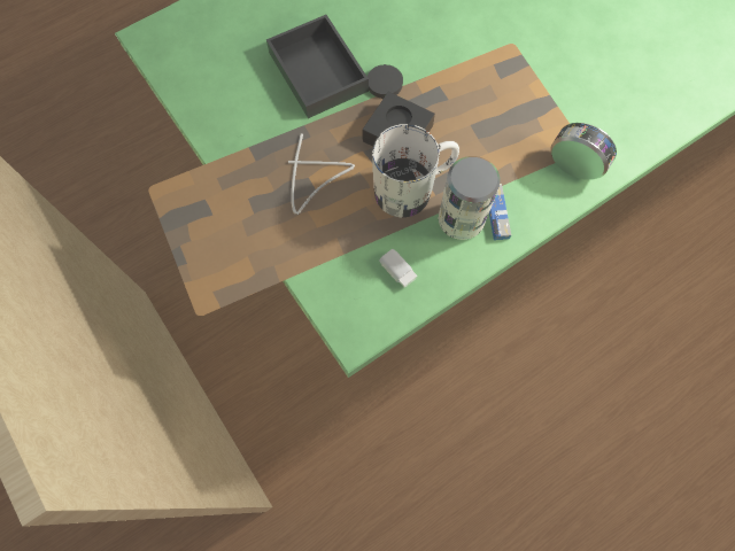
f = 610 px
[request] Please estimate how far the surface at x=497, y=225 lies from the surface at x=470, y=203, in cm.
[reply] 11.5
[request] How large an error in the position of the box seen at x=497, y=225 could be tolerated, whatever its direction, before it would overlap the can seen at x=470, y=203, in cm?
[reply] 0.8
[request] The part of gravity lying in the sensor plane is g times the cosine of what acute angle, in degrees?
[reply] 69
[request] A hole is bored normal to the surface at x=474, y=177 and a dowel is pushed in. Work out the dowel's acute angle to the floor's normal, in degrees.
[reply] 0
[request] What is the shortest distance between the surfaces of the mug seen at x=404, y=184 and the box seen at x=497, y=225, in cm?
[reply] 5.8
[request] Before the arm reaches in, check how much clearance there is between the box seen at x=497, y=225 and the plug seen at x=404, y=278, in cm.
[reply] 12.4
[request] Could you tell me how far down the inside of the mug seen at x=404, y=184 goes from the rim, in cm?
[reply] 10.3
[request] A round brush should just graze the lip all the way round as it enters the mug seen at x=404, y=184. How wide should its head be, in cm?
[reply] 8.4
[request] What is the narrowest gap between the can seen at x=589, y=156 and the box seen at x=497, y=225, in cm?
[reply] 8.3
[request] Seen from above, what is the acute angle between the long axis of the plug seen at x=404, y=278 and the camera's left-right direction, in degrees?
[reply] 51
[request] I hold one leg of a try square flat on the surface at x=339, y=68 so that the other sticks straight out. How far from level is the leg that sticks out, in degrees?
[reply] 90
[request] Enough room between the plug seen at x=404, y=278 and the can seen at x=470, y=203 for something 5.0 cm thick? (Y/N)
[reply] Y
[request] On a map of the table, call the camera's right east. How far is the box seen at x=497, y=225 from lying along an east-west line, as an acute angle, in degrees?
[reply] 85
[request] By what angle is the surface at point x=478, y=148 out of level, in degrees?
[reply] 0
